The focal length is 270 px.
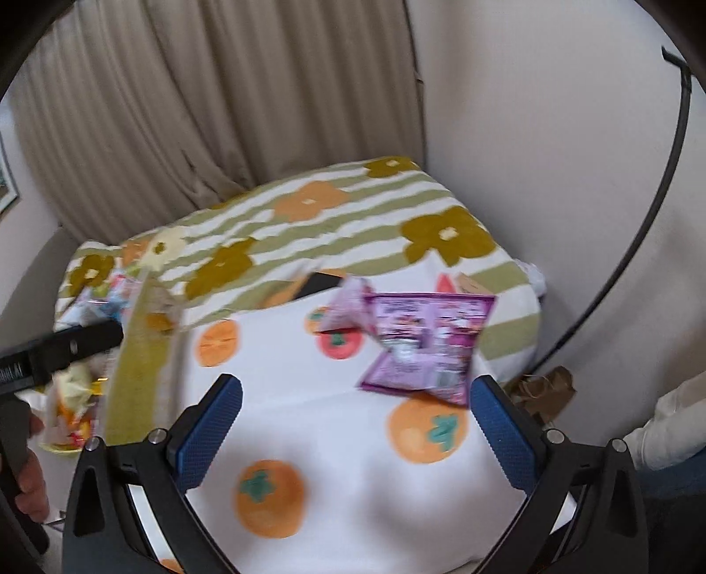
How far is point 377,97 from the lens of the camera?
1026 millimetres

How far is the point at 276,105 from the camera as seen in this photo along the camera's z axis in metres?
0.977

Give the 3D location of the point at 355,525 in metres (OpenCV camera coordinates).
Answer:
(0.001, 0.225, 0.204)

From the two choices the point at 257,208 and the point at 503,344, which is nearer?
the point at 503,344

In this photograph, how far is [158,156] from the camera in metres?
0.915

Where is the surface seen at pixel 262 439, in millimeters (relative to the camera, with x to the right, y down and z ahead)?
(-110, 164, 281)

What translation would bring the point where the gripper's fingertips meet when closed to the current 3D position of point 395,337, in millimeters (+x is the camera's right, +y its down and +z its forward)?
(39, -2, 130)

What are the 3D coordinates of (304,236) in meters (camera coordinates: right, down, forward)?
(-0.156, -0.205, 0.827)

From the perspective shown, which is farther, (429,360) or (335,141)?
(335,141)

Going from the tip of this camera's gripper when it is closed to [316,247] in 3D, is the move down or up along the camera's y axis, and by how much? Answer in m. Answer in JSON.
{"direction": "up", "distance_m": 0.195}

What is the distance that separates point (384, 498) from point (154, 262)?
1166mm

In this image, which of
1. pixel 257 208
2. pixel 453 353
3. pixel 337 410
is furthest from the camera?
pixel 257 208

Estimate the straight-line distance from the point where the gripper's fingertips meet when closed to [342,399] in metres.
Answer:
0.188

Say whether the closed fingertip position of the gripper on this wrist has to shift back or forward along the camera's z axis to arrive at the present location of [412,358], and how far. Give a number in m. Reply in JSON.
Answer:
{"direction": "forward", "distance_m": 0.112}

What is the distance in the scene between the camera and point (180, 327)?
381 mm

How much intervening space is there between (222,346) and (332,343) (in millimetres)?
173

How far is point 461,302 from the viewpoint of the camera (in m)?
0.264

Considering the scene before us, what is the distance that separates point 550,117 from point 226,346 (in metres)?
0.925

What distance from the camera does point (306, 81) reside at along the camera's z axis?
916 mm

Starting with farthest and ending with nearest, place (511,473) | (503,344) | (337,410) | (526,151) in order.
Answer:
(526,151) → (503,344) → (337,410) → (511,473)

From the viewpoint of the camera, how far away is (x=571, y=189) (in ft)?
1.631

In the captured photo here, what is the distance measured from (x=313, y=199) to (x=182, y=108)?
2.601 ft

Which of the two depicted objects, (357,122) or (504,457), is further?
(357,122)

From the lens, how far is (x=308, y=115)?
1.054 metres

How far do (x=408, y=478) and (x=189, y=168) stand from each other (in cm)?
146.7

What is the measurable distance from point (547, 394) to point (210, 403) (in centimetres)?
80.5

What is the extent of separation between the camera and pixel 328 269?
0.712 metres
